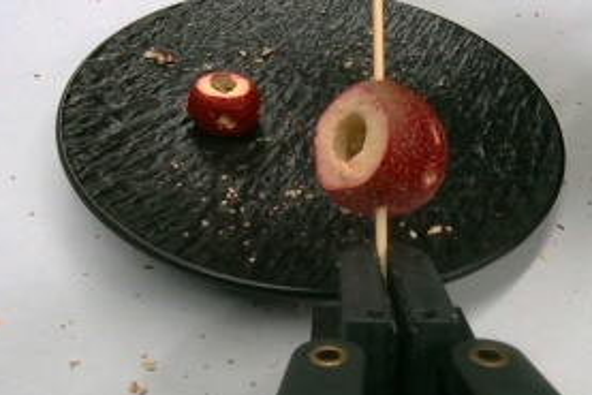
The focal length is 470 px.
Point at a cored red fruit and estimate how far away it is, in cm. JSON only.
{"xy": [379, 133], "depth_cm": 8.2}
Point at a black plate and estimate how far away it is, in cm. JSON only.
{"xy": [214, 201], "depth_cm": 16.8}
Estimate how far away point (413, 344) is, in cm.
7.6
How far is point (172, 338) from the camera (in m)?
0.15
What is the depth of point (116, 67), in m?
0.20
